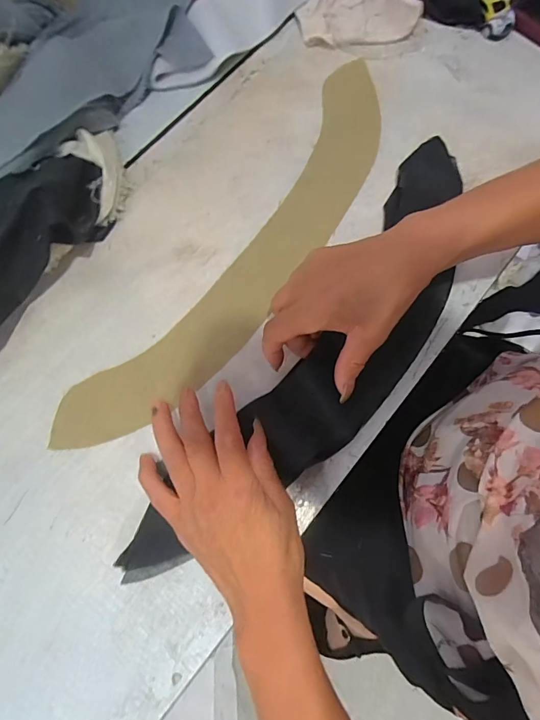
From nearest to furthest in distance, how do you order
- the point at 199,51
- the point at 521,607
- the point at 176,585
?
the point at 521,607, the point at 176,585, the point at 199,51

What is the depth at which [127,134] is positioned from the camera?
1.326 feet

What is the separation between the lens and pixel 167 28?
0.39m

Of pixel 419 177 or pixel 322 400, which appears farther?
pixel 419 177

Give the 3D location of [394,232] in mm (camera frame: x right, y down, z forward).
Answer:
(82, -84, 265)

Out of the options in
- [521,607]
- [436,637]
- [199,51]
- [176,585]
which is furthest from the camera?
[199,51]

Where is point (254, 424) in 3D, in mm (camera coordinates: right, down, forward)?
(-11, 46, 289)

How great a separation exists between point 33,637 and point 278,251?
35.6 centimetres

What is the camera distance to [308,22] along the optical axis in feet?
1.42

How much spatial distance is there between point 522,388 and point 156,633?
1.217 feet

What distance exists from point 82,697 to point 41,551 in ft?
0.34

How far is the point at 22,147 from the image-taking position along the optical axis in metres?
0.35

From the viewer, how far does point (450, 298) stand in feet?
1.16

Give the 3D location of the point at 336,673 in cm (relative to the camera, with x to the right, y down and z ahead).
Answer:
(10.9, 51.7, 66.5)

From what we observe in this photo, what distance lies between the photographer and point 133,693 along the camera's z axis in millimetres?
283

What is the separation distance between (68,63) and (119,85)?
0.144ft

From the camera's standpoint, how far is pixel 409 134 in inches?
15.93

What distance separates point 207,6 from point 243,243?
0.805ft

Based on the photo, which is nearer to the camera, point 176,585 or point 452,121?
point 176,585

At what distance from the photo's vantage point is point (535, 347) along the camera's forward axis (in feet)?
2.37

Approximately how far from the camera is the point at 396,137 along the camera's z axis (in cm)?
40.2

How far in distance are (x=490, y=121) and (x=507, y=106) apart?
0.03 meters

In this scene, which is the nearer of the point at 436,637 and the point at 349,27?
the point at 436,637
